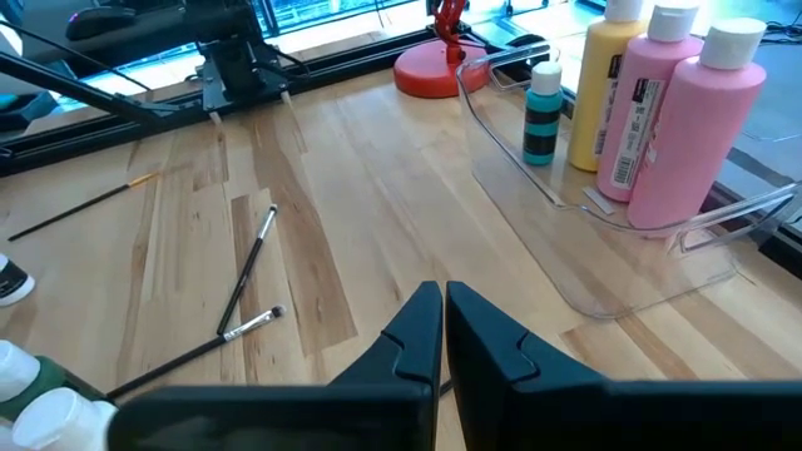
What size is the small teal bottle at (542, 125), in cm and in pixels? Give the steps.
True span ~ 10.4 cm
Edge pixels: (540, 165), (547, 61)
Span in pixels = sqrt((547 - 540)**2 + (165 - 61)**2) = 104 px
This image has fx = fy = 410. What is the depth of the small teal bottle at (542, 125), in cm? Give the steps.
Depth = focal length * true span / span in pixels = 410 * 10.4 / 104 = 41.0 cm
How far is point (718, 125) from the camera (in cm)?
25.9
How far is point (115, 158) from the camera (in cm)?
56.3
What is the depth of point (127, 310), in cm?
36.1
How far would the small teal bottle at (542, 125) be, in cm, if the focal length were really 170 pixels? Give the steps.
Depth = focal length * true span / span in pixels = 170 * 10.4 / 104 = 17.0 cm
